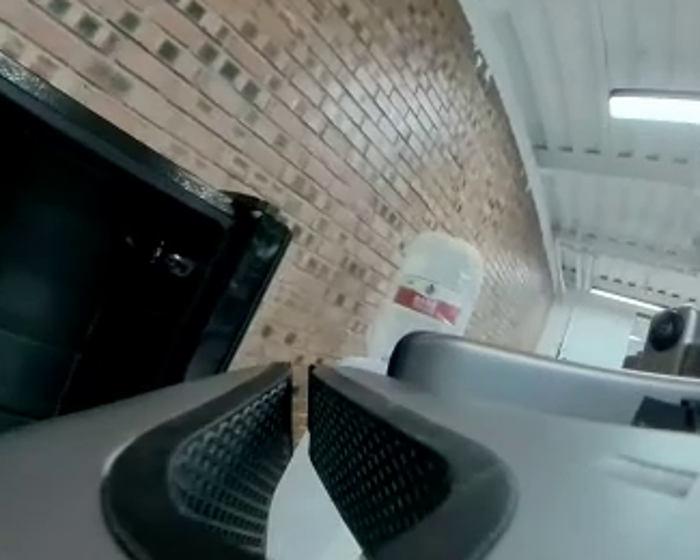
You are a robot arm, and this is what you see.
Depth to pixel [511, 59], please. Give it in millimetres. Roughly 1757 mm from the viewpoint.
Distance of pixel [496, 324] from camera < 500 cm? yes
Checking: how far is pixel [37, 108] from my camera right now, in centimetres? The camera is 17 cm from pixel [37, 108].
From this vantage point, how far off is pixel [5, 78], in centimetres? Somewhere near 14 cm.
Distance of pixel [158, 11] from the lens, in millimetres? About 432 mm.
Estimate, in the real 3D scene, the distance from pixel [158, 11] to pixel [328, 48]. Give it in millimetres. 471 mm or so.
